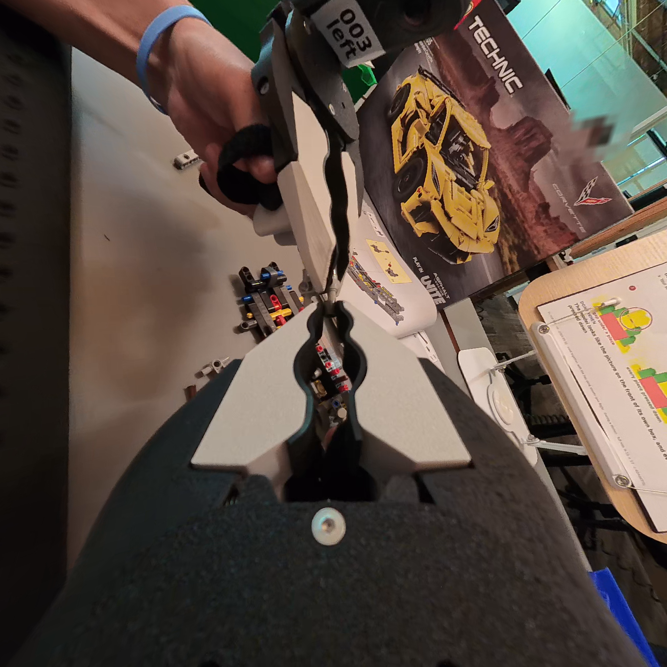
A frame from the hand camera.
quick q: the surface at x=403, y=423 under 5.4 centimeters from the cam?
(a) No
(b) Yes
a

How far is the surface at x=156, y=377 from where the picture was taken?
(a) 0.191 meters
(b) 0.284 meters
a

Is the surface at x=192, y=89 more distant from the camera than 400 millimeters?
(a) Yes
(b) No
b

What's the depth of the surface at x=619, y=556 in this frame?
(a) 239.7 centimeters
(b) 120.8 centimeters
a

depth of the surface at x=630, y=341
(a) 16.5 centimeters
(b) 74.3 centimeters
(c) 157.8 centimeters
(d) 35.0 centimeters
d

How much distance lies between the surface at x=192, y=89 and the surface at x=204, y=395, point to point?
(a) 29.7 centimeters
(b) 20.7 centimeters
b

